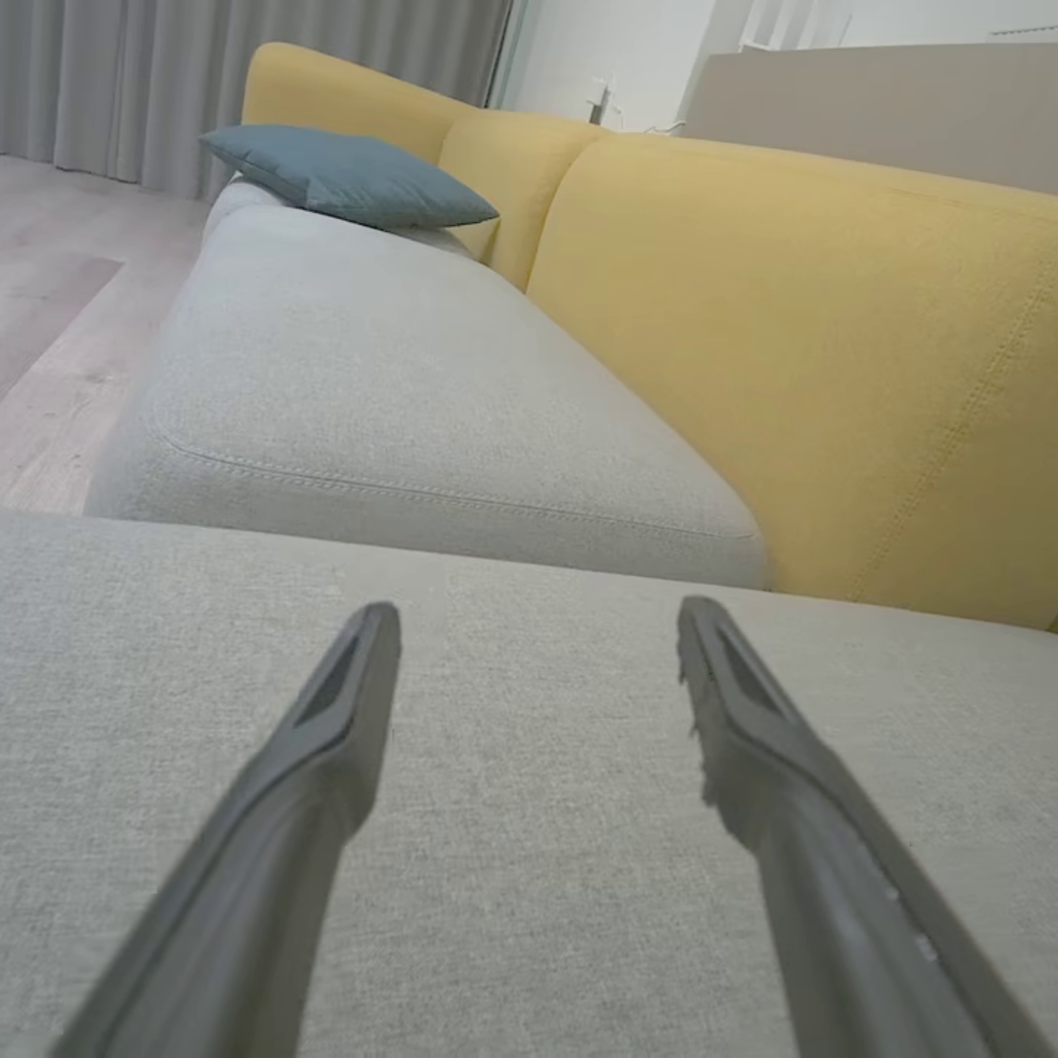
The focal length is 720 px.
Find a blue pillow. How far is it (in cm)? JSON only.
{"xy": [353, 178], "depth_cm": 141.8}
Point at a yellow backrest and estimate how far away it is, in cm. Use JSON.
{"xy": [922, 343], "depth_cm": 59.6}
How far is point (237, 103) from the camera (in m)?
2.961
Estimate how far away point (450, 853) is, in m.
0.205
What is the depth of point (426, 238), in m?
1.561
